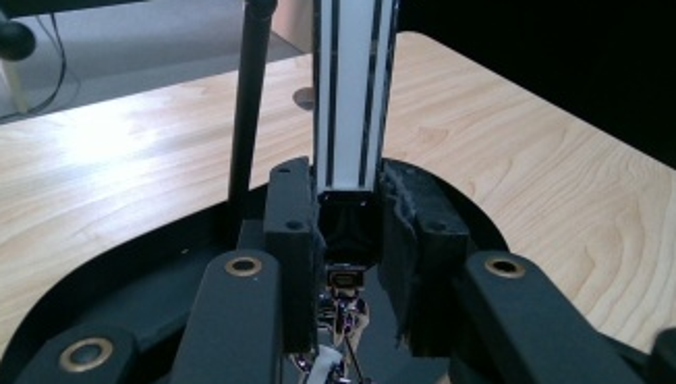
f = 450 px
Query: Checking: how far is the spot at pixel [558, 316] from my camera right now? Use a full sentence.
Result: The spot at pixel [558, 316] is at a depth of 6.5 cm.
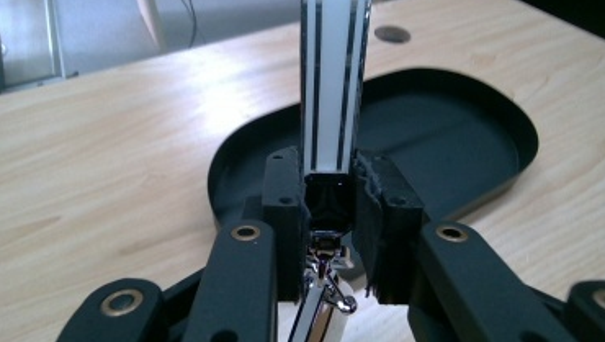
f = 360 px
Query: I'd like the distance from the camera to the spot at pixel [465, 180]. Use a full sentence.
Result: Seen from the camera, the spot at pixel [465, 180] lies at a depth of 31.2 cm.
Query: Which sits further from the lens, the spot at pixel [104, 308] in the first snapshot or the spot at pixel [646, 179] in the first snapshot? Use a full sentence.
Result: For the spot at pixel [646, 179] in the first snapshot versus the spot at pixel [104, 308] in the first snapshot, the deeper object is the spot at pixel [646, 179] in the first snapshot.
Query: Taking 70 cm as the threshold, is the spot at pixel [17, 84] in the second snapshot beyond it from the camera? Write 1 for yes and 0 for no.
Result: 1
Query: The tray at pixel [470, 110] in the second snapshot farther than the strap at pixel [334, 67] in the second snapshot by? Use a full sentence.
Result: Along the viewing axis, the tray at pixel [470, 110] in the second snapshot lies beyond the strap at pixel [334, 67] in the second snapshot by 28.2 cm.
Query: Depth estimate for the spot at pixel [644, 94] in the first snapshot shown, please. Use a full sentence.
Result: The camera's distance to the spot at pixel [644, 94] in the first snapshot shown comes out to 109.2 cm.
